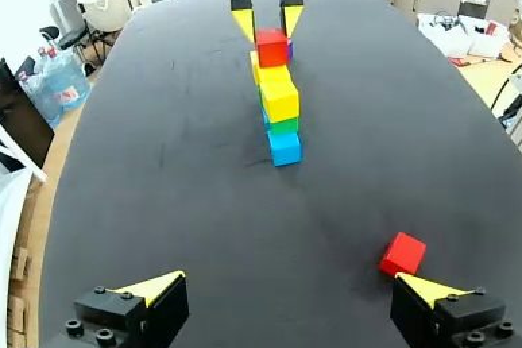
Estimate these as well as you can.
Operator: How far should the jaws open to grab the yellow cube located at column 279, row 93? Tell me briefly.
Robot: Best guess: 0.033 metres.
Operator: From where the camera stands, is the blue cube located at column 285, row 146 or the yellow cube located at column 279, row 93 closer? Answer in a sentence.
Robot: The yellow cube is the nearer one.
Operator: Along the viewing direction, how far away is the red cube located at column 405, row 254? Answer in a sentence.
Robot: I'd say 0.229 metres.
